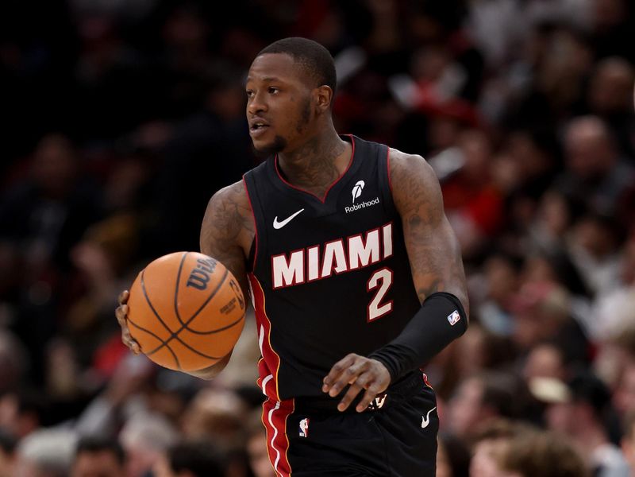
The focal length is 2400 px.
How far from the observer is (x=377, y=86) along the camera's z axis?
1013 inches

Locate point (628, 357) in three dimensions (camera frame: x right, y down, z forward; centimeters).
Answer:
(207, 79, 1596)

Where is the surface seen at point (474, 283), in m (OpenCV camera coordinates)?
(1.36, 0.39, 20.89)

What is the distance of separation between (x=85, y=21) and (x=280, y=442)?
21.9 m

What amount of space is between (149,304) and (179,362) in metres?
0.31

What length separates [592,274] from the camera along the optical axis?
66.6ft

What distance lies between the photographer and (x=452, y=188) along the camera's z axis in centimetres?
2292

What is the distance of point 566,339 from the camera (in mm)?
17875

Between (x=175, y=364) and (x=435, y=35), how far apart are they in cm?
1759

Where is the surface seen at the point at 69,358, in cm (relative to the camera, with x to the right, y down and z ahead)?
(-244, 118, 2361)

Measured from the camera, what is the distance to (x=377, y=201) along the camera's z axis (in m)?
10.3

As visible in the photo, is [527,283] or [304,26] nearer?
[527,283]

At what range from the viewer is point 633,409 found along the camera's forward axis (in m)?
14.6

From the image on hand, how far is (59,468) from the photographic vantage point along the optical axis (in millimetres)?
17672

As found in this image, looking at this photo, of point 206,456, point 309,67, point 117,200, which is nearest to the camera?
point 309,67

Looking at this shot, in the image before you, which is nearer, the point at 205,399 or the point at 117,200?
the point at 205,399

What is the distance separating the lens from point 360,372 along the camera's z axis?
8586mm

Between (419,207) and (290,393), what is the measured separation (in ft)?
3.14

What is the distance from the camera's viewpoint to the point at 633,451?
1283 cm

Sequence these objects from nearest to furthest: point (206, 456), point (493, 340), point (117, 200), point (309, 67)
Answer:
point (309, 67)
point (206, 456)
point (493, 340)
point (117, 200)

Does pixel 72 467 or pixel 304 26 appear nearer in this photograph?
pixel 72 467

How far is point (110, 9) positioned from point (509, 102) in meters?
8.26

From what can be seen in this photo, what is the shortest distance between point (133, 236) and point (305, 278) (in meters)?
15.2
